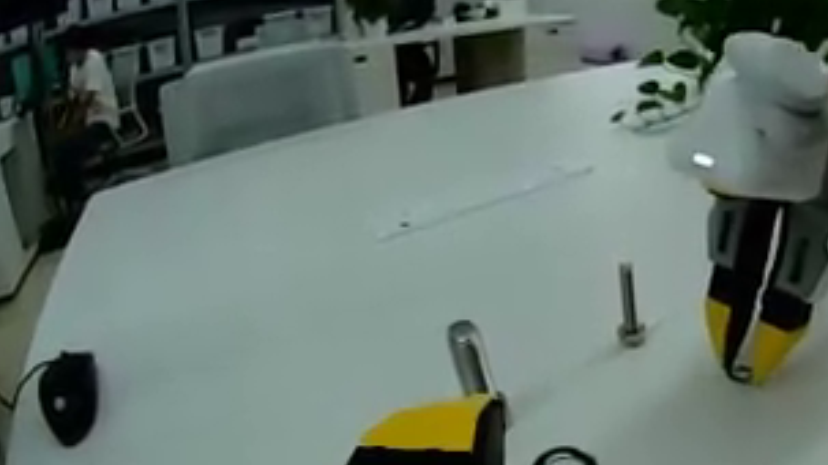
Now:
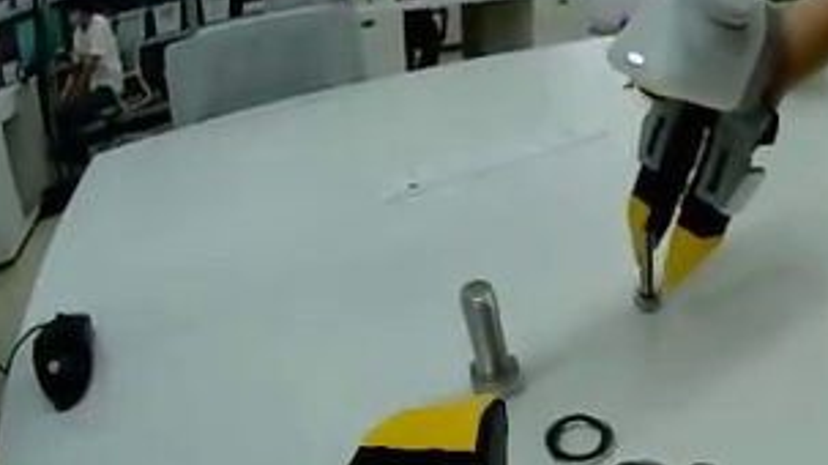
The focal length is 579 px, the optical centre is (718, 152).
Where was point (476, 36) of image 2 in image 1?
[469, 69]
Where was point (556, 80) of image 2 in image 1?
[548, 115]
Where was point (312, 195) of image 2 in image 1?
[307, 235]
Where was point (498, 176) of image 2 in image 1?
[488, 213]
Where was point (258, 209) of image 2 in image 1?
[254, 249]
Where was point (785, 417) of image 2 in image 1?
[766, 445]
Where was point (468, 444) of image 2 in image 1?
on the gripper
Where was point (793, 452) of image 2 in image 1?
out of view
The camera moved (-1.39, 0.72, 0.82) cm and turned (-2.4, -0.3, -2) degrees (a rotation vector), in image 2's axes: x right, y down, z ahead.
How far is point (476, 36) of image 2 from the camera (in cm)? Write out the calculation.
Match in image 1: (469, 69)
Lens distortion: too large to triangulate
Depth by eye ≈ 277.1 cm
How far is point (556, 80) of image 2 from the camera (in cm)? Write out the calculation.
Match in image 1: (548, 115)
Lens distortion: small
With the camera's turn undone = (548, 115) rotated by (2.4, 0.3, 2) degrees = (552, 85)
Disparity in y = 85 - 80 = 5 px, too small to triangulate
Depth by eye ≈ 101.4 cm
